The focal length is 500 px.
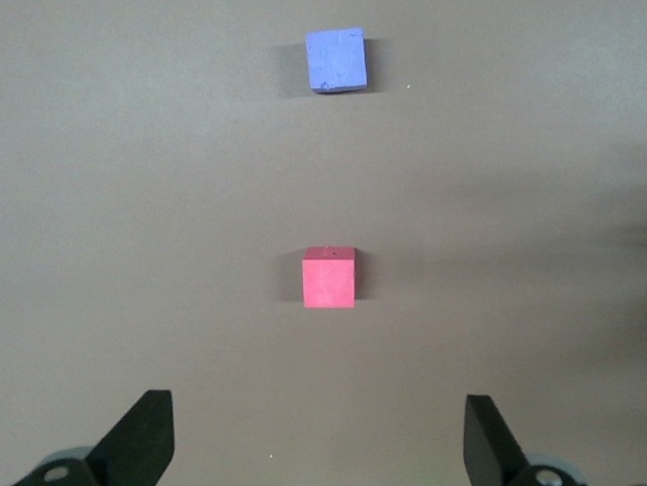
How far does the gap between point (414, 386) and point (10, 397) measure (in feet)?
1.833

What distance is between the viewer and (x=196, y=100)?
0.599 metres

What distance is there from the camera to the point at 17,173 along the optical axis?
63.6 cm

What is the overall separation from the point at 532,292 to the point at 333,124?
0.330 m

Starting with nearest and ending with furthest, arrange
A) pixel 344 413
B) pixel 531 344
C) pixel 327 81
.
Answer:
pixel 327 81
pixel 531 344
pixel 344 413

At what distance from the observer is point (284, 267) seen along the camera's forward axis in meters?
0.638

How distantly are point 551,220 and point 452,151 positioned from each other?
15.3 cm

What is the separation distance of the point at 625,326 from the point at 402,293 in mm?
296

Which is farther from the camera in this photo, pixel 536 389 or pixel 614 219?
pixel 536 389

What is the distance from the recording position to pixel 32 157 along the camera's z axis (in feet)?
2.068

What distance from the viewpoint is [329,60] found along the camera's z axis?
0.523 m

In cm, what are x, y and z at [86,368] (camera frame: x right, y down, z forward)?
(-32.2, 17.1, 69.2)

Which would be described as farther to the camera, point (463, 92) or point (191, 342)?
point (191, 342)

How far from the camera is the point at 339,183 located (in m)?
0.609

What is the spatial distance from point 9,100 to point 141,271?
0.849 feet

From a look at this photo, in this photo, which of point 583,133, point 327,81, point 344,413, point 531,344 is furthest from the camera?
point 344,413

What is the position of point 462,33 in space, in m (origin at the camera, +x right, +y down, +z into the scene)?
(0.160, -0.242, 0.559)

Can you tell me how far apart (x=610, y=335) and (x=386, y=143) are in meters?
0.385

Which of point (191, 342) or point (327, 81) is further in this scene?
point (191, 342)

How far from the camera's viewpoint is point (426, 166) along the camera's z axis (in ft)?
1.956

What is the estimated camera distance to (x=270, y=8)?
56.9 centimetres

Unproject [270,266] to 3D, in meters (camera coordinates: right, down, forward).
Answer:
(-0.067, 0.030, 0.639)

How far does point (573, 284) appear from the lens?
615mm
